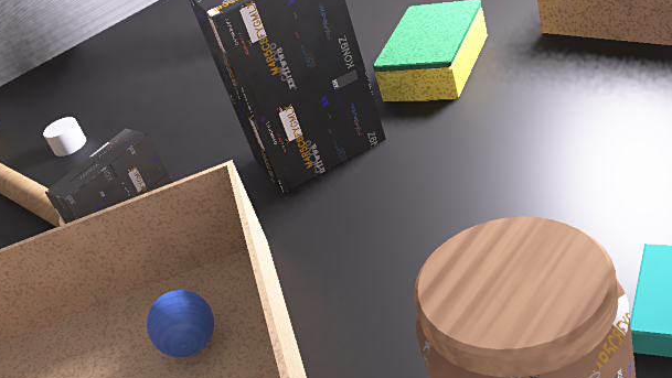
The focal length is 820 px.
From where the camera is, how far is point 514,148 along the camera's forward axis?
1.977 feet

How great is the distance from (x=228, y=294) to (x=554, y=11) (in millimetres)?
368

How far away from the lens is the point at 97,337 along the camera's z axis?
0.557 meters

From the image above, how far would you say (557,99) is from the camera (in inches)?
25.03

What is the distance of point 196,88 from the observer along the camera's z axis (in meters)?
0.831

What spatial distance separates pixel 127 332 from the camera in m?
0.553

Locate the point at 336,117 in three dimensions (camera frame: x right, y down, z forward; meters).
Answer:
(0.000, -0.055, 0.628)

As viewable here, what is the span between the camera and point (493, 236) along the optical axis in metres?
0.340

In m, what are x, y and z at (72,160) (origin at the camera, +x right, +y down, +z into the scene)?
(-0.258, -0.028, 0.785)

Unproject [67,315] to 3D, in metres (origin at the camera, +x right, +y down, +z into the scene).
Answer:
(-0.196, 0.093, 0.584)

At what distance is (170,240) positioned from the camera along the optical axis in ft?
1.874

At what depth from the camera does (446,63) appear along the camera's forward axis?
655 millimetres

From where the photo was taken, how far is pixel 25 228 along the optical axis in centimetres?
70.7
